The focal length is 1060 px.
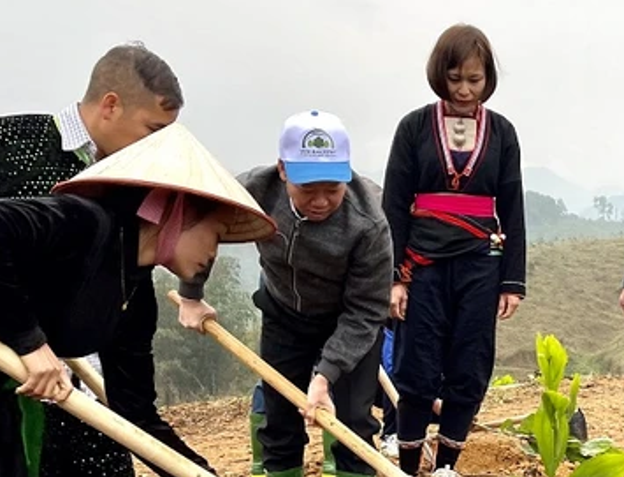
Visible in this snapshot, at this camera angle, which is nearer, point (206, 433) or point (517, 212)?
point (517, 212)

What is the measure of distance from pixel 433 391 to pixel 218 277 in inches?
705

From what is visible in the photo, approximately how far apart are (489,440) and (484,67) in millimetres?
2609

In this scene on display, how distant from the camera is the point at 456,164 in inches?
177

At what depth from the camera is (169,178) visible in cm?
257

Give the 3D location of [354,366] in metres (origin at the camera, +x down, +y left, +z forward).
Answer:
(0.47, -0.15, 3.83)

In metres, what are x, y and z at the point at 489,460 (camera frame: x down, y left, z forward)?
(1.28, -1.02, 5.99)

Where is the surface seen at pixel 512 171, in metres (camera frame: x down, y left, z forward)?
(-0.29, -0.88, 4.60)

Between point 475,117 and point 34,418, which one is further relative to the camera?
point 475,117

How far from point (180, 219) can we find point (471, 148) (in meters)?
2.11

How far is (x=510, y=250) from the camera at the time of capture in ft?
15.2

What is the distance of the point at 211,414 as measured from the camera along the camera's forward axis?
9.07m

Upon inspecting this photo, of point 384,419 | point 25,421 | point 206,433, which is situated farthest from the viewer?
point 206,433

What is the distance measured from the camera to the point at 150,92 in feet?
10.0

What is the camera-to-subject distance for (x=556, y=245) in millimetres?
36225

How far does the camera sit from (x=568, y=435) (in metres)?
3.24

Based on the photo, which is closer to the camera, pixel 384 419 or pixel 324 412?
pixel 324 412

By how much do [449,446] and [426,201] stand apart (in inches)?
47.1

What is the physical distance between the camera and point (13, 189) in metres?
3.04

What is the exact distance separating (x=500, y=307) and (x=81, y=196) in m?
2.45

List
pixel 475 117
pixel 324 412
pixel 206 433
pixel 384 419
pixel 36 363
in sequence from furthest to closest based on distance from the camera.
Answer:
pixel 206 433
pixel 384 419
pixel 475 117
pixel 324 412
pixel 36 363

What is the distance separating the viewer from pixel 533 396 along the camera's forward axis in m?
9.12

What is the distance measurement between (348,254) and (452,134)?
970 mm
